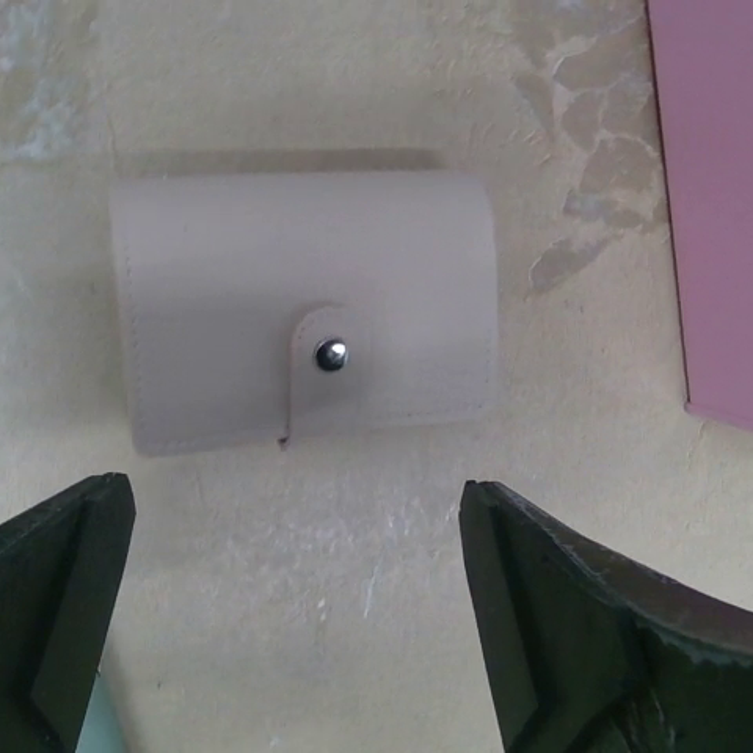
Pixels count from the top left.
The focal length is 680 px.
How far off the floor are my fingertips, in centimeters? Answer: 6.6
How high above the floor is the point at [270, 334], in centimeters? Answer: 3.2
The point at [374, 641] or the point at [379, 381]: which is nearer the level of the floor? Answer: point at [374, 641]
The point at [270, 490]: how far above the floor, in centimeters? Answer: 0.0
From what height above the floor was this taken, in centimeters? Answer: 20.4
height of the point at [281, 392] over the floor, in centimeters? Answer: 3.2
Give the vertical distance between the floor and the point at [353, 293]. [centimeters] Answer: 3.2
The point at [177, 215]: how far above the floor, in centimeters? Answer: 2.9
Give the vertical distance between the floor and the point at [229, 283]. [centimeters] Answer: 3.2
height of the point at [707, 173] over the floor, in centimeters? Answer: 2.1
